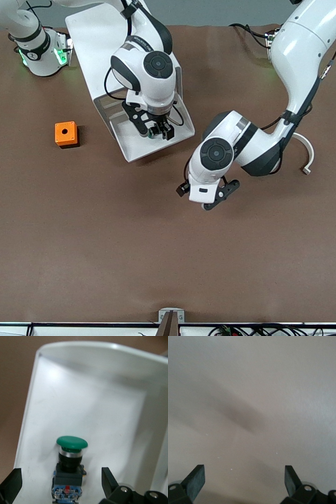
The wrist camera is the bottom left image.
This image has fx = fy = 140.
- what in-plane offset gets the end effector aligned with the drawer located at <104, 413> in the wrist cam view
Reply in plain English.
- Move 6.7 centimeters to the right and 6.4 centimeters up to align with the drawer located at <104, 413>.
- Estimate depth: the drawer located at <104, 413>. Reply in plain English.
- It's 22.1 centimeters away.
